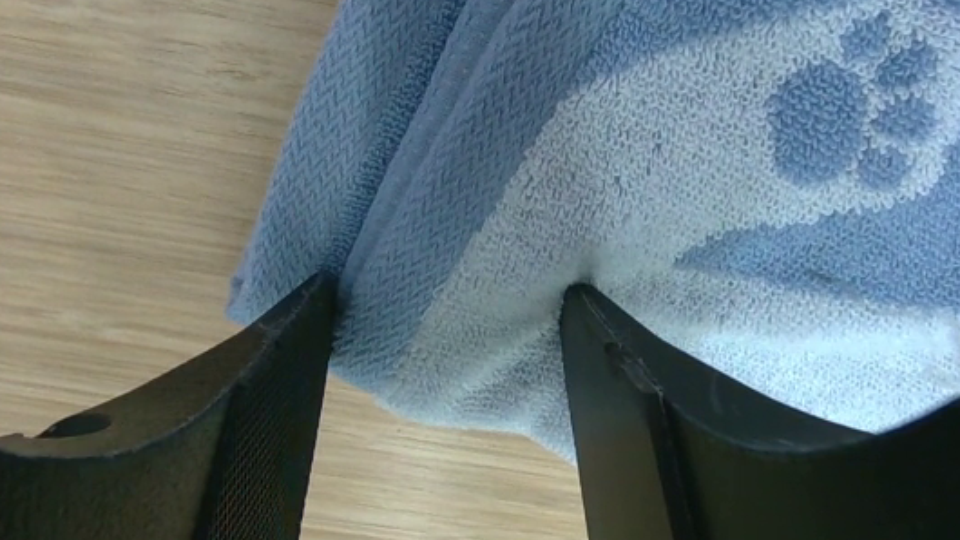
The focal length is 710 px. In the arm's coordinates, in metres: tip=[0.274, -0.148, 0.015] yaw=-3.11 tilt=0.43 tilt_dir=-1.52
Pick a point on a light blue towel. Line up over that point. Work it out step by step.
Light blue towel: at (696, 51)
Going straight down, the gripper lands at: (454, 295)
Gap right in the picture ≈ 0.043 m
Gap up in the picture ≈ 0.053 m
Picture right, in the arm's axes = (cos(yaw), sin(yaw)) = (cos(-3.11), sin(-3.11)) = (-1.000, -0.032)
Picture up, in the arm's axes = (-sin(yaw), cos(yaw)) = (0.032, -1.000)
Move = gap right × picture right + gap up × picture up = 0.043 × (-1.000, -0.032) + 0.053 × (0.032, -1.000) = (-0.041, -0.054) m
New position = tip + move = (0.274, -0.148) + (-0.041, -0.054) = (0.233, -0.202) m
Length of the move = √((-0.041)² + (-0.054)²) = 0.068 m
Already lined up (within 0.02 m)? 0.068 ≥ 0.02, so no
